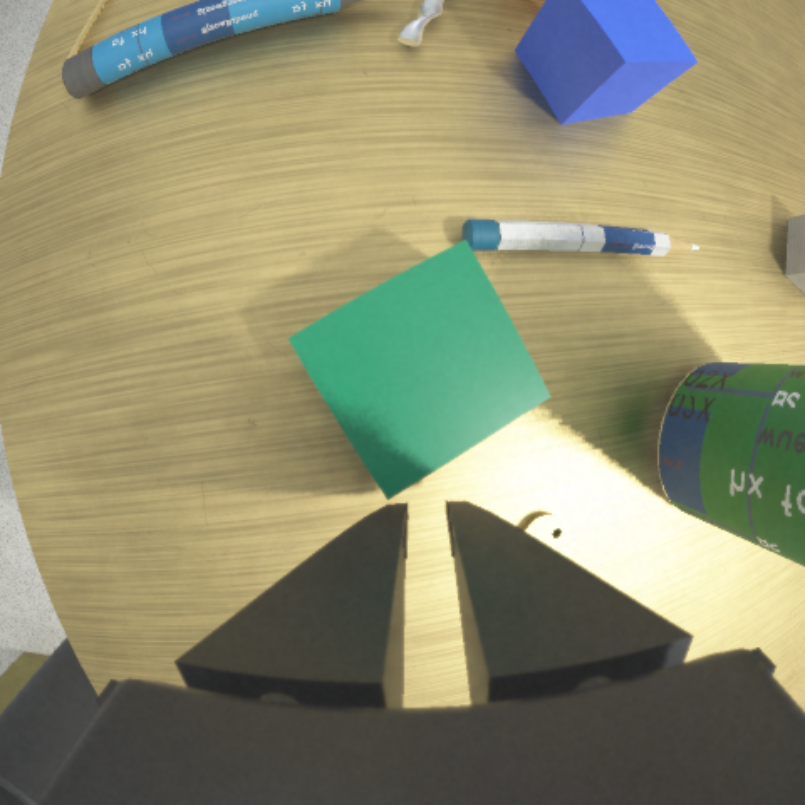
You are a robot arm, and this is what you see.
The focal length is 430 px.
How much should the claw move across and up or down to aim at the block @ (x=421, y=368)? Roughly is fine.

Left by 0.00 m, then up by 0.04 m.

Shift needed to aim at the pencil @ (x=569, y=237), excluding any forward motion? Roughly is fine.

Right by 0.05 m, then up by 0.08 m.

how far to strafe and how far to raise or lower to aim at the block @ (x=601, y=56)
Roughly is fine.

Right by 0.05 m, then up by 0.14 m.

